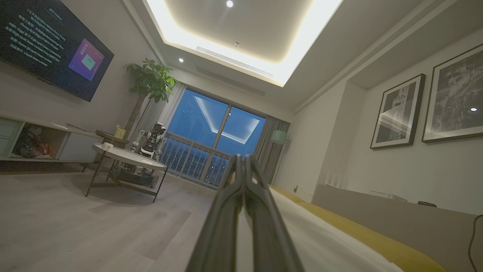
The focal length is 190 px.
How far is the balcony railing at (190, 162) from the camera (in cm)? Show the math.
True size ≈ 70.2 cm
Edge pixels: (185, 178), (198, 143)
Size in the image = √((198 − 185)² + (178 − 143)²) = 37 px
Distance from the camera = focal length × true size / size in the image = 190 × 70.2 / 37 = 360.5 cm
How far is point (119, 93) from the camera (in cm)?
267.3
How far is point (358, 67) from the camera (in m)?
2.08
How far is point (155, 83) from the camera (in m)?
2.94
